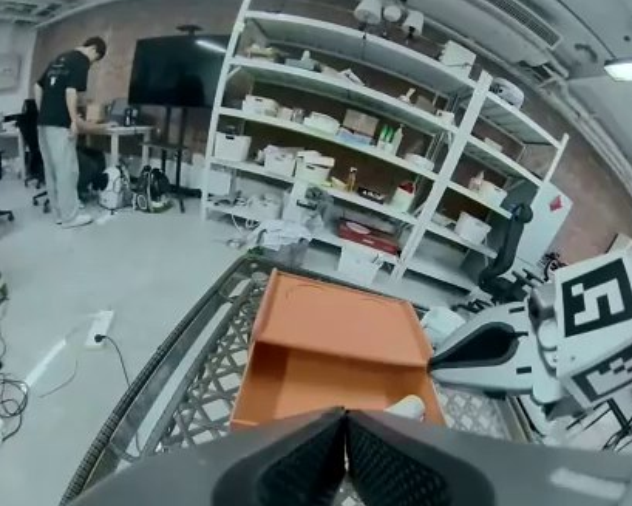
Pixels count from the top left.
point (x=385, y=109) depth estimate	1.92 metres.
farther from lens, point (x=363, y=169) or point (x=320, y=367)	Point (x=363, y=169).
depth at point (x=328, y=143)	2.34 metres.
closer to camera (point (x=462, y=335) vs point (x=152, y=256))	Point (x=462, y=335).
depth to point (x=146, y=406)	0.20 metres.
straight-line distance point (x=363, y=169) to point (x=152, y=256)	2.08 metres.
